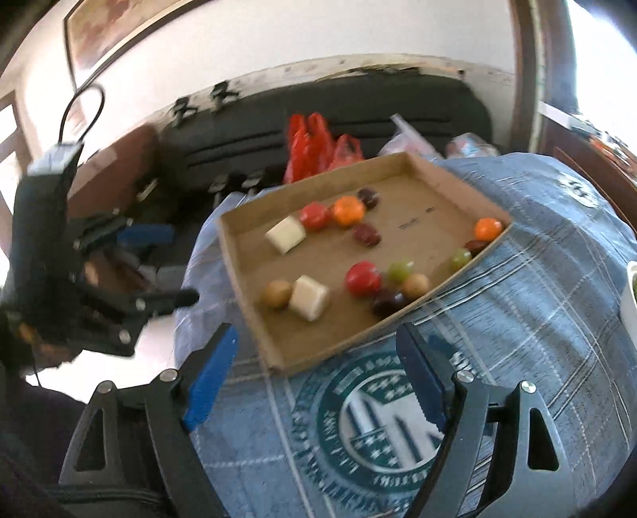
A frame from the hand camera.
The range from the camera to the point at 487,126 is 33.4in.
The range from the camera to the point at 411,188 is 12.5in.
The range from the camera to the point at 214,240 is 11.4in.
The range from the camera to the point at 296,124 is 35.4in.
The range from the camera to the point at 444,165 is 13.5in.
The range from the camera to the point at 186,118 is 41.5in.
